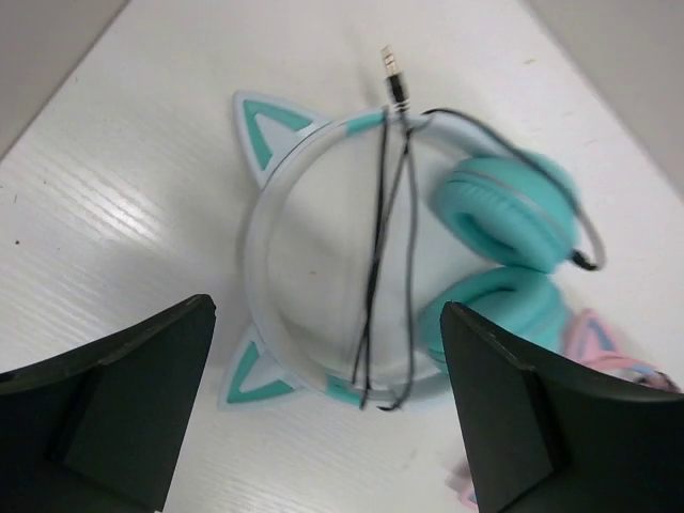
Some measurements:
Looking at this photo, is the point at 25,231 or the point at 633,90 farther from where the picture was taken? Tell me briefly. The point at 633,90, I'd say.
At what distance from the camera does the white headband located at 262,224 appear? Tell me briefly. 254 millimetres, roughly.
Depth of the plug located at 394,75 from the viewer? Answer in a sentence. Its depth is about 271 millimetres.
